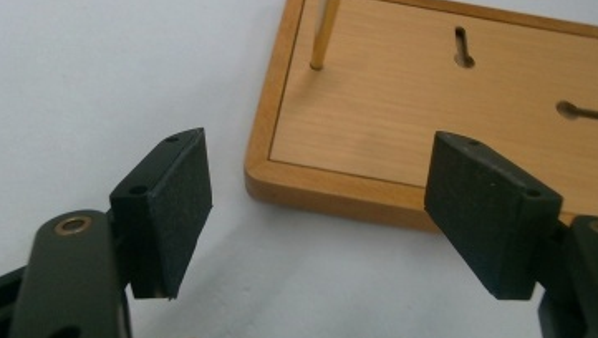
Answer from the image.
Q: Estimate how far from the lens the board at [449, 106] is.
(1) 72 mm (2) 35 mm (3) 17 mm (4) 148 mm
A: (4)
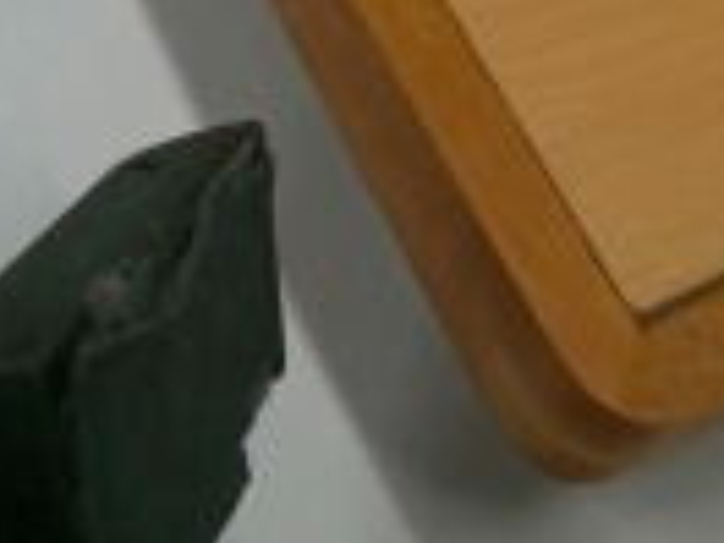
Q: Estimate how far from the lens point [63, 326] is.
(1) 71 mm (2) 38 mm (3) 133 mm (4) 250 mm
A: (1)
